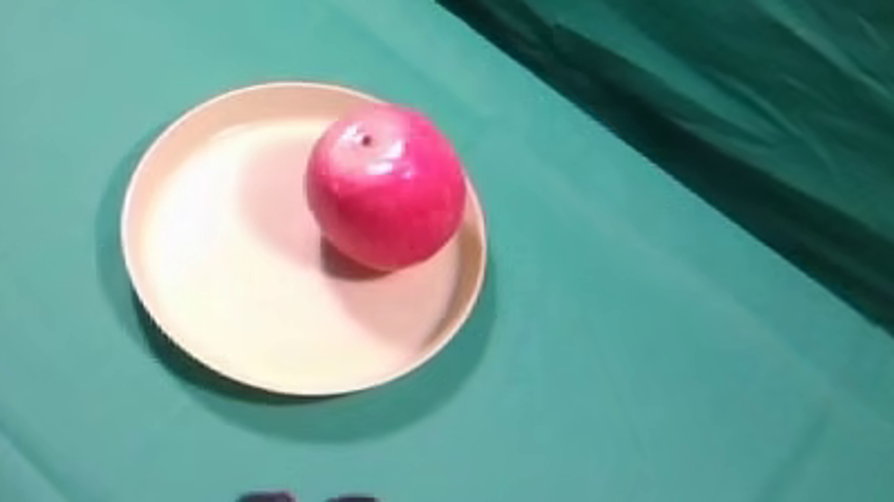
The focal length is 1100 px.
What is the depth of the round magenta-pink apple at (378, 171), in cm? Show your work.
Physical span ≈ 8.1 cm
Edges: (349, 113), (422, 259)
Apparent span = √((422 − 349)² + (259 − 113)²) = 163 px
Depth = focal length × physical span ÷ apparent span = 1100 × 8.1 ÷ 163 = 54.7 cm
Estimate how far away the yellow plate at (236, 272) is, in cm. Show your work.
Physical span ≈ 18.3 cm
Edges: (171, 129), (427, 357)
Apparent span = √((427 − 171)² + (357 − 129)²) = 343 px
Depth = focal length × physical span ÷ apparent span = 1100 × 18.3 ÷ 343 = 58.7 cm
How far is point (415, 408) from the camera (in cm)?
54.4
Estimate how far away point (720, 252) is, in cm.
60.2
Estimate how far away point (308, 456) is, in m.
0.527
